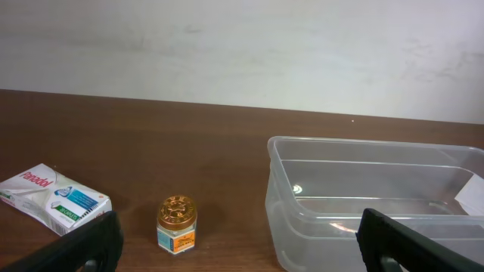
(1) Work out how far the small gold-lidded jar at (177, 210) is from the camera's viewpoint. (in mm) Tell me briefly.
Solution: That's 249 millimetres.
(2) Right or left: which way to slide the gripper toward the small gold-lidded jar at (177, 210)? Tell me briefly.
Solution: For the small gold-lidded jar at (177, 210), it's left.
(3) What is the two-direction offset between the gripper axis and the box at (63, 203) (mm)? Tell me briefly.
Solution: You'd move 191 millimetres left and 106 millimetres down.
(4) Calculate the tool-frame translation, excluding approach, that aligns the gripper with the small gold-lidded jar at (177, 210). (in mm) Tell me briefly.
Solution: Move the gripper 66 millimetres left and 105 millimetres down.
